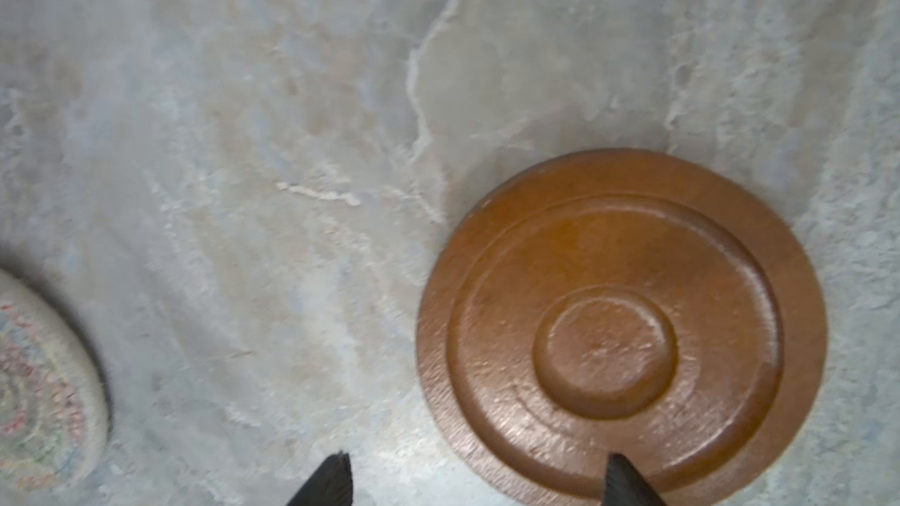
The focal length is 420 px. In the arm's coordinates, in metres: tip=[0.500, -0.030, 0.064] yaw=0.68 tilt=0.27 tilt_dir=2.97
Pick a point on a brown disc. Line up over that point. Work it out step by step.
Brown disc: at (621, 317)
Where the gripper would land: (483, 381)
Error right in the picture ≈ 0.040 m
Error up in the picture ≈ 0.022 m
Picture right, in the arm's axes = (cos(yaw), sin(yaw)) = (cos(0.68), sin(0.68)) = (0.778, 0.629)
Picture up, in the arm's axes = (-sin(yaw), cos(yaw)) = (-0.629, 0.778)
Move = error right × picture right + error up × picture up = 0.040 × (0.778, 0.629) + 0.022 × (-0.629, 0.778) = (0.017, 0.042) m
Target = tip + move = (0.500, -0.030) + (0.017, 0.042) = (0.517, 0.012) m
Distance to move = √(0.017² + 0.042²) = 0.045 m
Lined up already (within 0.02 m)? 0.045 ≥ 0.02, so no
